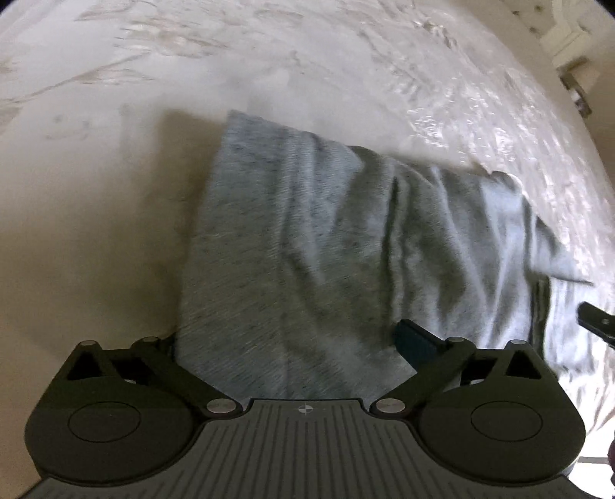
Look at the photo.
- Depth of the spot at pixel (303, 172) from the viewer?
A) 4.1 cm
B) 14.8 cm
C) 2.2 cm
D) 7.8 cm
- B
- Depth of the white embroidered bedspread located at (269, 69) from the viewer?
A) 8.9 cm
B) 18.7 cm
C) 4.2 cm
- B
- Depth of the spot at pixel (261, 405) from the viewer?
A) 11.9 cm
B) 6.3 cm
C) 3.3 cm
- B
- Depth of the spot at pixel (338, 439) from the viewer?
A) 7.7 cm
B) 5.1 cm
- B
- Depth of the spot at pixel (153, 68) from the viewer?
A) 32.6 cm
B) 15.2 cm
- B
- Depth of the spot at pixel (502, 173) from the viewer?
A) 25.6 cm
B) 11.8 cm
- A
